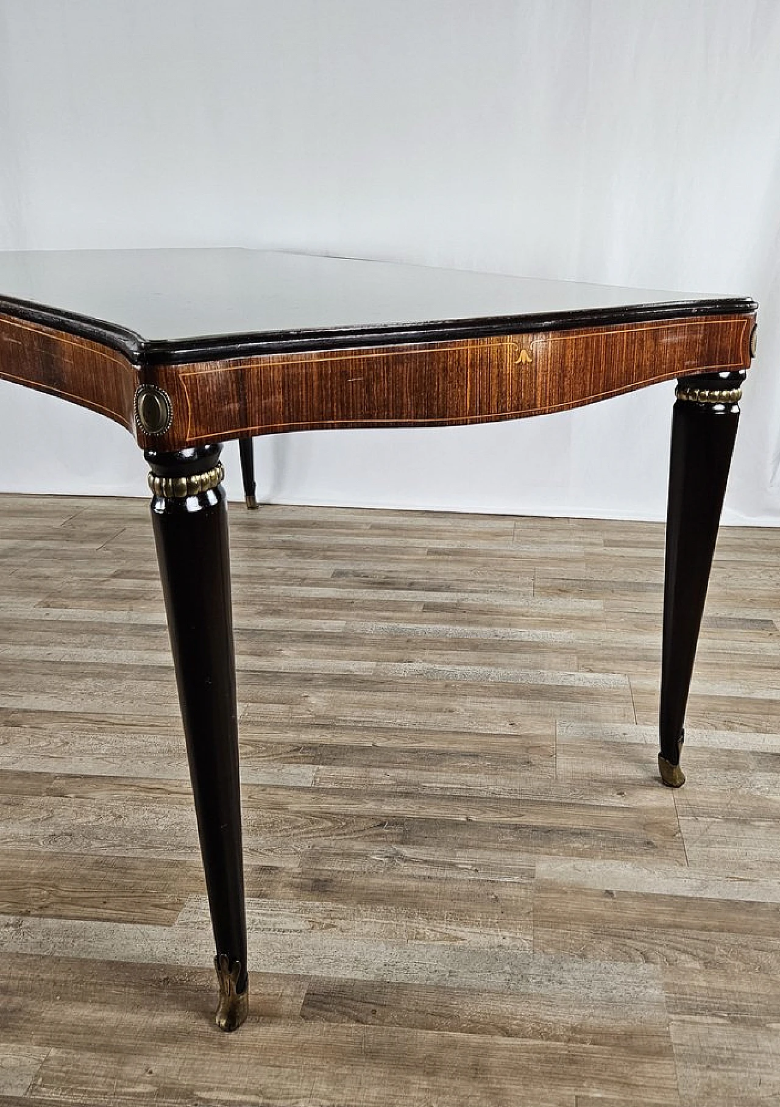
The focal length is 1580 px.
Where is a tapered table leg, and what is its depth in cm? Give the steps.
Position in the image: (207, 686)
Edges: (185, 451), (234, 1026)
Span in the image = sqrt((234 - 185)^2 + (1026 - 451)^2) = 577 px
Real span: about 66.2 cm
Depth = focal length * real span / span in the image = 1580 * 66.2 / 577 = 181.3 cm
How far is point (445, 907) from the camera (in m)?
2.180
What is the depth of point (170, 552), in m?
1.756
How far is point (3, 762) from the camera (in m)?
2.574
